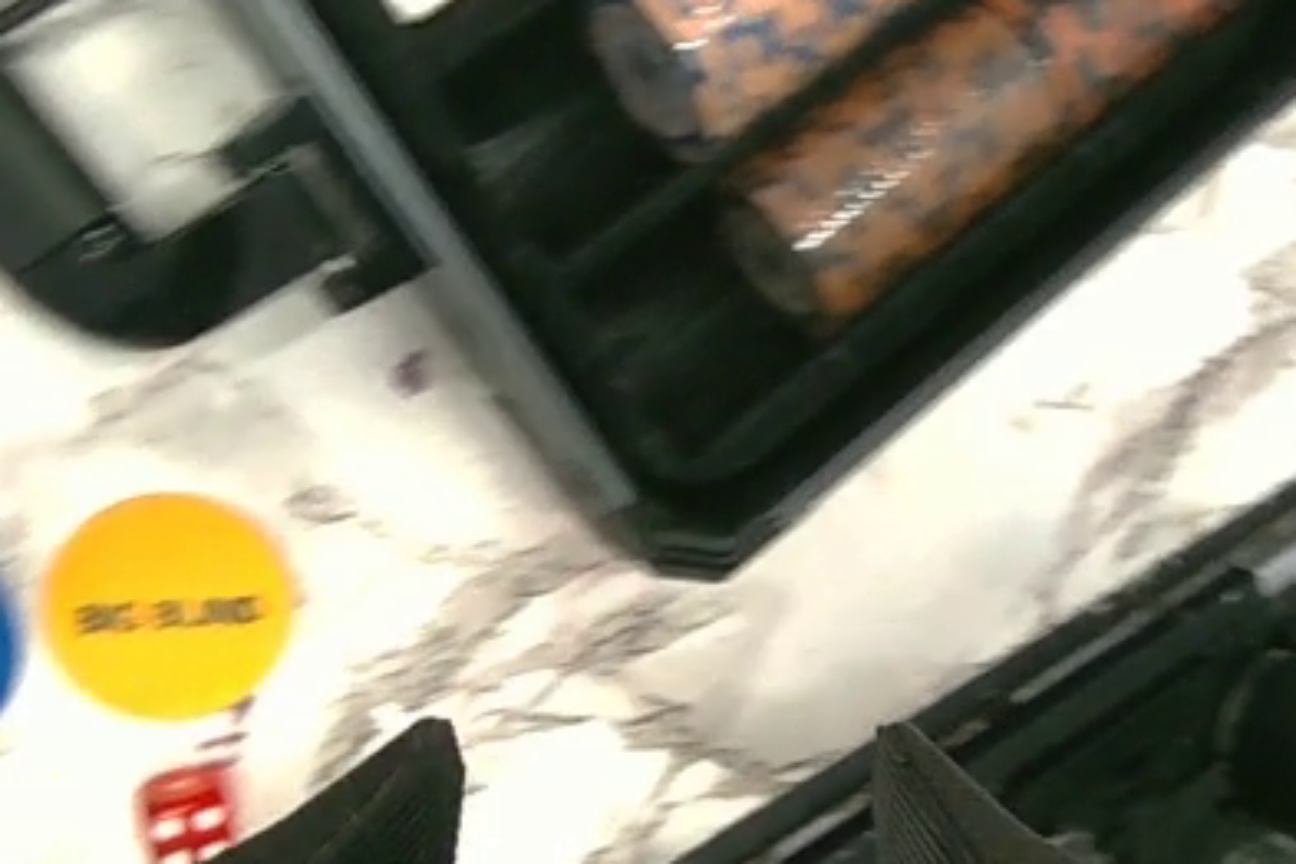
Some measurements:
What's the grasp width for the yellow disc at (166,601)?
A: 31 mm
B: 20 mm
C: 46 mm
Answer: C
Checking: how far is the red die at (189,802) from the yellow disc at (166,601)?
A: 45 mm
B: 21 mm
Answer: A
